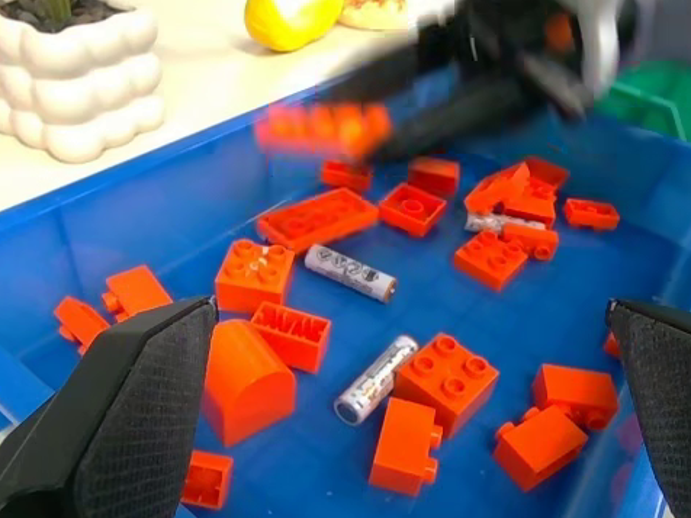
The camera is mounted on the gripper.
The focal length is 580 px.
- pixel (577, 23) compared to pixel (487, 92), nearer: pixel (577, 23)
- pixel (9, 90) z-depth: 35 cm
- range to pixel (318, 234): 30 cm
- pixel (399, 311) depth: 28 cm
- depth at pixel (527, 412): 23 cm
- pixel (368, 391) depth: 22 cm
